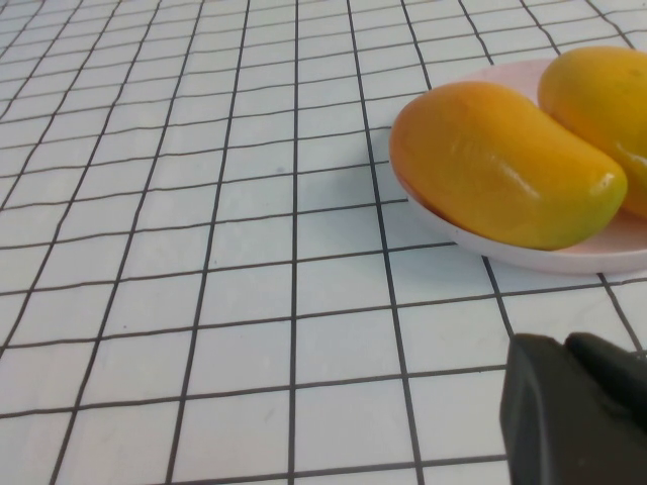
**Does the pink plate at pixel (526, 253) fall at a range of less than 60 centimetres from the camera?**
yes

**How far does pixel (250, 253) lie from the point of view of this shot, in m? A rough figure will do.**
Roughly 0.34 metres from the viewpoint.

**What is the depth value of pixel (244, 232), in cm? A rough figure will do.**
Roughly 36 centimetres.

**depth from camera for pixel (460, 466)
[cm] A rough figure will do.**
Somewhere near 23 centimetres.

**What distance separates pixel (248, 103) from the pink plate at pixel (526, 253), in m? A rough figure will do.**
0.27 metres or so.

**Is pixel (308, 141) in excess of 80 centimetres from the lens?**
no

